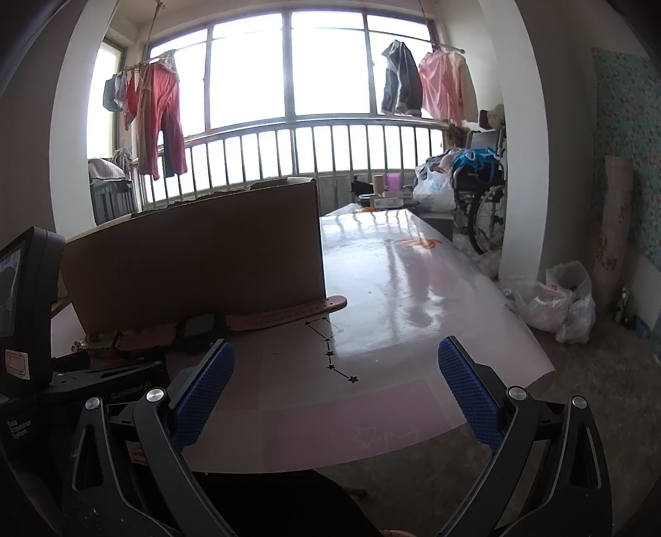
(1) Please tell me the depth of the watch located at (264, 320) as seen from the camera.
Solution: about 0.212m
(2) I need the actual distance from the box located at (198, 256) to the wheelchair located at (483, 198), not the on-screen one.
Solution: about 1.630m
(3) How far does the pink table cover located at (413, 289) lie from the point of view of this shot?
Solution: about 0.248m
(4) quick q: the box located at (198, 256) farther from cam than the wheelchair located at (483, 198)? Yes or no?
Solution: no
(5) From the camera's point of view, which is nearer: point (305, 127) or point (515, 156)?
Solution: point (515, 156)
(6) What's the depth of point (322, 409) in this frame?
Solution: about 0.126m
